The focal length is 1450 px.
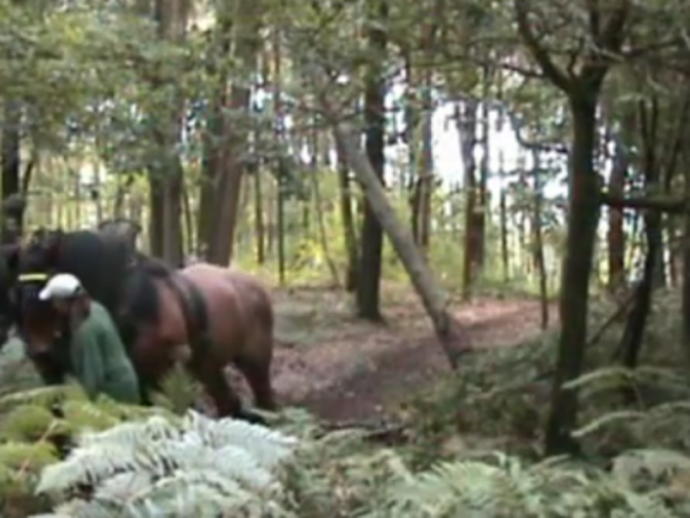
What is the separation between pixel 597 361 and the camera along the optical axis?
679 cm

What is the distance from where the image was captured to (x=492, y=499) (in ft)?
10.7

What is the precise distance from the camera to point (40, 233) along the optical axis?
6.16 meters

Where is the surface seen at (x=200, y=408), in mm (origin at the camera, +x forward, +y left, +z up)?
(6573, 650, -673)

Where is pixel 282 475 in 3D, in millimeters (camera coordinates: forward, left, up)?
(3325, 144, -495)

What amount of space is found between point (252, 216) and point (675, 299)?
16.5 meters

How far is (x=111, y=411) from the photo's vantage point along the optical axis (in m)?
3.82

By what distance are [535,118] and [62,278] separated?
3115 millimetres

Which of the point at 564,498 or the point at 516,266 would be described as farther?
the point at 516,266

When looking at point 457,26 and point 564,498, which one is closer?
point 564,498

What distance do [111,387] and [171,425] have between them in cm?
110

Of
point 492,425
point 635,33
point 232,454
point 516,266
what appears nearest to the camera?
point 232,454

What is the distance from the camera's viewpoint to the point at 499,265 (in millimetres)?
19860

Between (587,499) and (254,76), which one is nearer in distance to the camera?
(587,499)

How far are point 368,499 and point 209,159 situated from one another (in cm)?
665

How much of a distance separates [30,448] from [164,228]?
904 cm

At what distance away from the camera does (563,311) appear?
5434mm

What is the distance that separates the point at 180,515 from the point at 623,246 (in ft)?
16.9

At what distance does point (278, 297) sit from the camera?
1546 cm

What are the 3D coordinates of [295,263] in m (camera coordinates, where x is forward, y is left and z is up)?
(19.51, 0.66, -0.06)

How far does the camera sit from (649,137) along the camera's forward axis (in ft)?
20.3

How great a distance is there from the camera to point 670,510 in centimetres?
363

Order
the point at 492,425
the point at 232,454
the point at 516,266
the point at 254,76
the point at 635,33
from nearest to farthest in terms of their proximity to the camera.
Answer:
the point at 232,454, the point at 635,33, the point at 492,425, the point at 254,76, the point at 516,266
